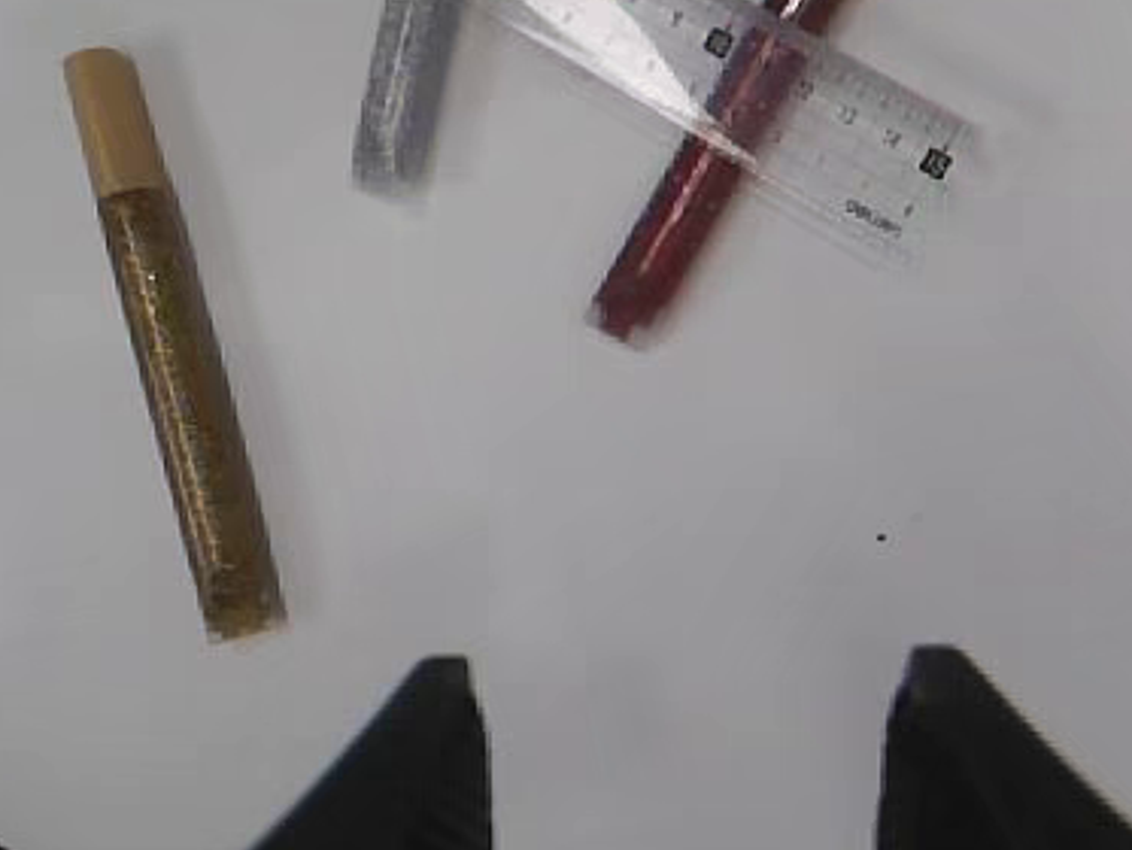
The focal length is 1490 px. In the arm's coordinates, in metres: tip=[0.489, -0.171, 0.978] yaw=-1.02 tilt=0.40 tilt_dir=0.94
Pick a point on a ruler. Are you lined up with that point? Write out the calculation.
Ruler: at (860, 153)
Where the gripper would land: (805, 454)
Offset right in the picture ≈ 0.012 m
Offset up in the picture ≈ 0.061 m
Picture right, in the arm's axes = (cos(yaw), sin(yaw)) = (cos(-1.02), sin(-1.02)) = (0.523, -0.852)
Picture up, in the arm's axes = (-sin(yaw), cos(yaw)) = (0.852, 0.523)
Move = offset right × picture right + offset up × picture up = 0.012 × (0.523, -0.852) + 0.061 × (0.852, 0.523) = (0.058, 0.022) m
New position = tip + move = (0.489, -0.171) + (0.058, 0.022) = (0.547, -0.149) m
Distance to move = √(0.058² + 0.022²) = 0.062 m
Lined up (within 0.02 m)? 0.062 ≥ 0.02, so no
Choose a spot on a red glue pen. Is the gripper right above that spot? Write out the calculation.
Red glue pen: at (693, 195)
Where the gripper would land: (805, 454)
Offset right in the picture ≈ -0.022 m
Offset up in the picture ≈ 0.054 m
Picture right, in the arm's axes = (cos(yaw), sin(yaw)) = (cos(-1.02), sin(-1.02)) = (0.523, -0.852)
Picture up, in the arm's axes = (-sin(yaw), cos(yaw)) = (0.852, 0.523)
Move = offset right × picture right + offset up × picture up = -0.022 × (0.523, -0.852) + 0.054 × (0.852, 0.523) = (0.035, 0.047) m
New position = tip + move = (0.489, -0.171) + (0.035, 0.047) = (0.524, -0.124) m
Distance to move = √(0.035² + 0.047²) = 0.059 m
Lined up (within 0.02 m)? 0.059 ≥ 0.02, so no
